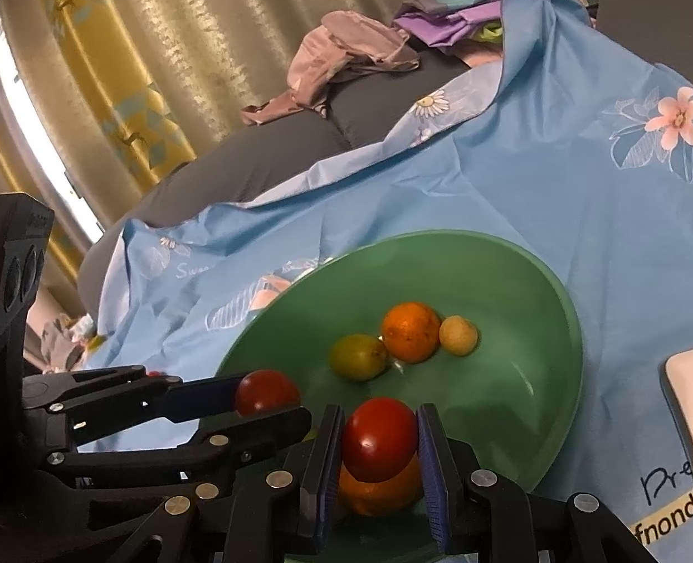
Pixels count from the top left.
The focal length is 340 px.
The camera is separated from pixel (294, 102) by 24 in.
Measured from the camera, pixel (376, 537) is 5 in away.
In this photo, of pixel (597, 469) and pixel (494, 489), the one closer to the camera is pixel (494, 489).
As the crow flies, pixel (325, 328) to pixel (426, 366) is 3 in.
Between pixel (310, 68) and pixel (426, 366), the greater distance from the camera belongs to pixel (310, 68).
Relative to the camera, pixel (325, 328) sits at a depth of 10 in.
